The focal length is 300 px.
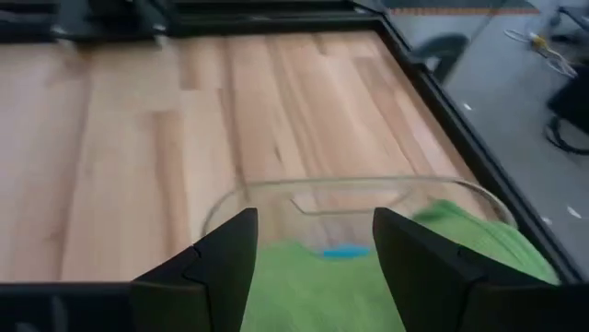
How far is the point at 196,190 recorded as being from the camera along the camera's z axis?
264 mm

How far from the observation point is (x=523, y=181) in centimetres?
146.5

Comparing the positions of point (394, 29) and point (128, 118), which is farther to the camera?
point (394, 29)

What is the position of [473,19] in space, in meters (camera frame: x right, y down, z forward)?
(1.472, -1.196, 2.389)

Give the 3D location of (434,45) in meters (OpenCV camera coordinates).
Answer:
(0.190, -0.162, 0.392)

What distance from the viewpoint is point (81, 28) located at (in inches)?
13.33

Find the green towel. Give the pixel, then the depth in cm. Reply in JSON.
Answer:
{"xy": [304, 300], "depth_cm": 19.2}

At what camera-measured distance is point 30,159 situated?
258 mm

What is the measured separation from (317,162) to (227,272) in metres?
0.236

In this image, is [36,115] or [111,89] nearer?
[36,115]

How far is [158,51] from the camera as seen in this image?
36.0 cm

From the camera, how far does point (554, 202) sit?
1.416 metres

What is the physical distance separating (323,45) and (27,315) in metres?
0.432

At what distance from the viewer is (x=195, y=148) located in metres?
0.289

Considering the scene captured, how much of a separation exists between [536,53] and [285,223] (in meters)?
2.813

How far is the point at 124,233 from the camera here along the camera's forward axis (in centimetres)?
23.4

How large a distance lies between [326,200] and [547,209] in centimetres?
161.7

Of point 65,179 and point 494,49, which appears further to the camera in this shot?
point 494,49
